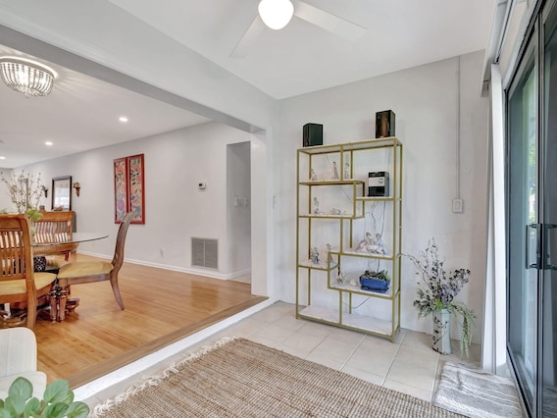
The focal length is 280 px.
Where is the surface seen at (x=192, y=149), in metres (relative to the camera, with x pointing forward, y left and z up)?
(4.56, 1.38, 0.96)

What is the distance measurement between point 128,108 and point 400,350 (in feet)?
13.3

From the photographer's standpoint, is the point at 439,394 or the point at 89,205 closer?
the point at 439,394

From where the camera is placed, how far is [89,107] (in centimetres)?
367

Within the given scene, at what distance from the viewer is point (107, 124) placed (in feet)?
14.3

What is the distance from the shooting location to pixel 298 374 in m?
1.88

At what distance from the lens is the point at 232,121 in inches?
113

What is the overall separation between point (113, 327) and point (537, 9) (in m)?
3.63

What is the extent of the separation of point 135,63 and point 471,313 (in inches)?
118

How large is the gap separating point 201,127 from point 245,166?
913 millimetres

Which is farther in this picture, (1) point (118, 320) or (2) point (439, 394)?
(1) point (118, 320)

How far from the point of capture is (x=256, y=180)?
3313 millimetres

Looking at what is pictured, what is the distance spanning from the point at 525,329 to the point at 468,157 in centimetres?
132

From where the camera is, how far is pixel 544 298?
1145mm

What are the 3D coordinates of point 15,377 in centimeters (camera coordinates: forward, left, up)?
(116, 105, -67)

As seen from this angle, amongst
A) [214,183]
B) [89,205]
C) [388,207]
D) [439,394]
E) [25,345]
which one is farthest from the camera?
[89,205]

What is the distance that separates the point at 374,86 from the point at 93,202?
619cm

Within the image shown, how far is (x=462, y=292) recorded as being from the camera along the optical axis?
2266mm

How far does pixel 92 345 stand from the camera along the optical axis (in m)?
2.30

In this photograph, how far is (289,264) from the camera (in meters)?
3.24

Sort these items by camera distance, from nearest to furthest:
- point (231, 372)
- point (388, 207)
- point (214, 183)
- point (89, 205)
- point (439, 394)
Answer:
point (439, 394) → point (231, 372) → point (388, 207) → point (214, 183) → point (89, 205)

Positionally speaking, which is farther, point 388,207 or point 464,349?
point 388,207

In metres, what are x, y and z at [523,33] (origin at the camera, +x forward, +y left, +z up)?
(1.33, -1.22, 0.88)
